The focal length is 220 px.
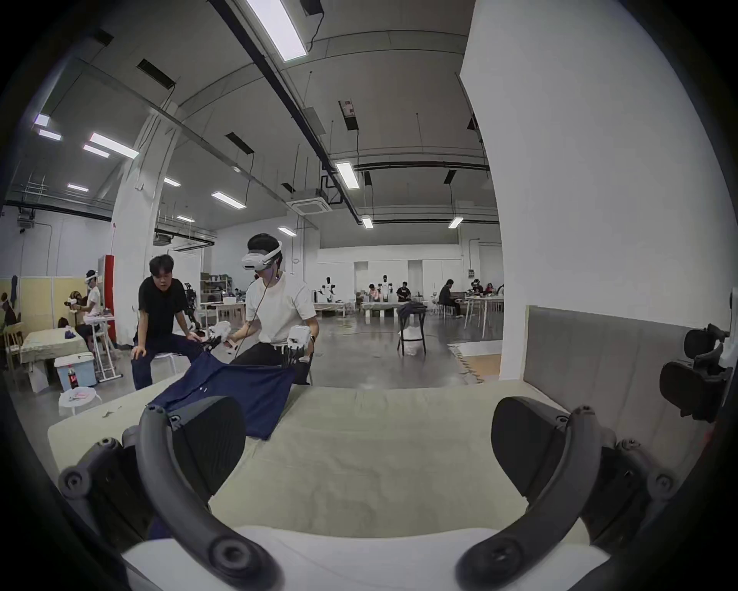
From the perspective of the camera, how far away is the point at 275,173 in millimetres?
6632

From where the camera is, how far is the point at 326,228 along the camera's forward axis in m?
9.14

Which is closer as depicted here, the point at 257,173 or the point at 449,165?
the point at 449,165

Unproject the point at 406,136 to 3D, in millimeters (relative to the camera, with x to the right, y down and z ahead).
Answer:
(1066, -4572, 5103)

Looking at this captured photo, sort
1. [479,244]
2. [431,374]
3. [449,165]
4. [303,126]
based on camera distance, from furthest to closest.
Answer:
[479,244], [449,165], [303,126], [431,374]

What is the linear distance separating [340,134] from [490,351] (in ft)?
20.77

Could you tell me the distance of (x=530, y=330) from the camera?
87.2 cm

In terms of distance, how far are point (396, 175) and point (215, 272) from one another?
10187 mm

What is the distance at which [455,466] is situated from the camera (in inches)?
17.29

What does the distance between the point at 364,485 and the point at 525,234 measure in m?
1.40

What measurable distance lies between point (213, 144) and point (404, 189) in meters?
7.40

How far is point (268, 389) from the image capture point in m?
0.82

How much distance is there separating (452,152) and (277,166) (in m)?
5.79

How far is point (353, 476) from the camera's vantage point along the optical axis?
1.419 feet

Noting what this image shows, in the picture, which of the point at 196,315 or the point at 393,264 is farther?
the point at 393,264

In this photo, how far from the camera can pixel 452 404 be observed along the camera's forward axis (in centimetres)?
78.5

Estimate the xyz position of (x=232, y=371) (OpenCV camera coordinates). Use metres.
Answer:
(-0.665, 0.363, 0.887)

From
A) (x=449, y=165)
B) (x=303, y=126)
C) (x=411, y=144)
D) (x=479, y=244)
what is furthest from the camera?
(x=479, y=244)

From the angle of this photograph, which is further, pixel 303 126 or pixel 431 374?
pixel 303 126

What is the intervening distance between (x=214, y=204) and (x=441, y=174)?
9.83m

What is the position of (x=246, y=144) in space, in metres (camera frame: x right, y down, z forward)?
(-3.611, -4.457, 4.715)

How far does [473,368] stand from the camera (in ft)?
7.55

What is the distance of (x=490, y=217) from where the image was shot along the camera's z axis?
914.8cm
